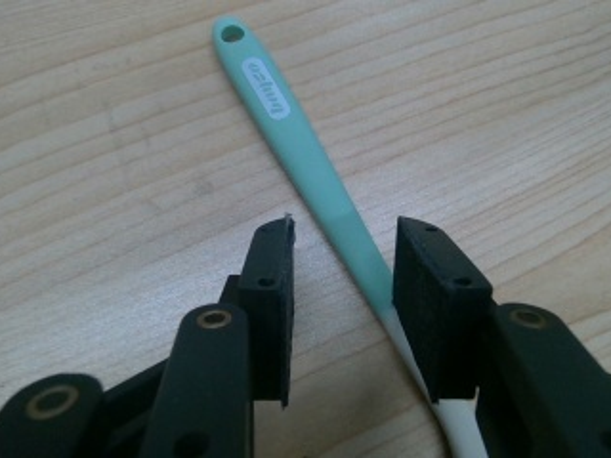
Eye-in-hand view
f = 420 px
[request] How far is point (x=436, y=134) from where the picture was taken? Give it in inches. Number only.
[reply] 5
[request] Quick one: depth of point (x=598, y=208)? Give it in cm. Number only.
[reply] 13
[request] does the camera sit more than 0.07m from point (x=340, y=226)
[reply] Yep.
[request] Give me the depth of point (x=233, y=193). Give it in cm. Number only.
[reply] 13
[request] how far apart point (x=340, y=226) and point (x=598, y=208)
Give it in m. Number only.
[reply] 0.08
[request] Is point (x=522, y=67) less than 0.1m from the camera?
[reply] Nope.
